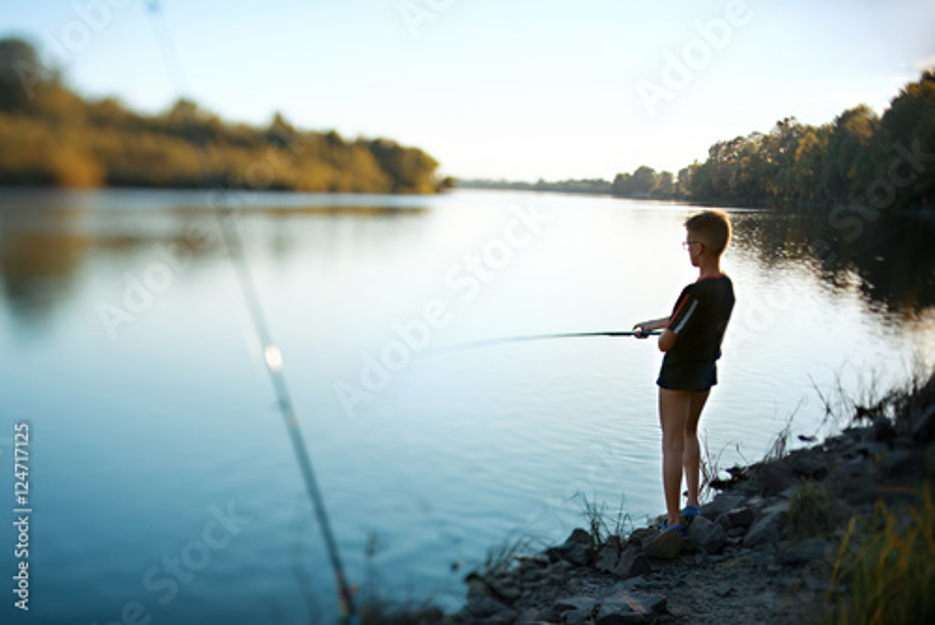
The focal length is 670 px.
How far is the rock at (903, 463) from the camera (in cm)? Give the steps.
Endpoints: (880, 463), (923, 462)
Physical span ~ 17.1 cm
Apparent span = sqrt((923 - 880)**2 + (463 - 462)**2) = 43 px
Distance from the camera = focal length * physical span / apparent span = 670 * 17.1 / 43 = 266.4 cm
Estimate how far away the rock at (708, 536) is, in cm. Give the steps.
Endpoints: (686, 534), (726, 534)
Physical span ~ 18.7 cm
Apparent span = 726 - 686 = 40 px
Distance from the camera = focal length * physical span / apparent span = 670 * 18.7 / 40 = 313.2 cm
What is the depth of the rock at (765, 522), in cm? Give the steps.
Endpoints: (783, 502), (752, 546)
Physical span ~ 24.9 cm
Apparent span = sqrt((783 - 752)**2 + (546 - 502)**2) = 54 px
Distance from the camera = focal length * physical span / apparent span = 670 * 24.9 / 54 = 308.9 cm
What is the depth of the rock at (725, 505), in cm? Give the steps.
Endpoints: (702, 515), (740, 495)
Physical span ~ 24.0 cm
Apparent span = sqrt((740 - 702)**2 + (515 - 495)**2) = 43 px
Distance from the camera = focal length * physical span / apparent span = 670 * 24.0 / 43 = 374.0 cm
